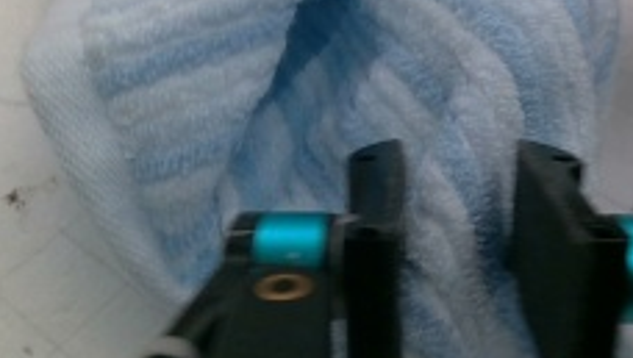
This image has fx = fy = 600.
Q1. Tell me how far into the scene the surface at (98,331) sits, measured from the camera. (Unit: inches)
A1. Roughly 5.6 inches.

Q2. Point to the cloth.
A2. (367,67)

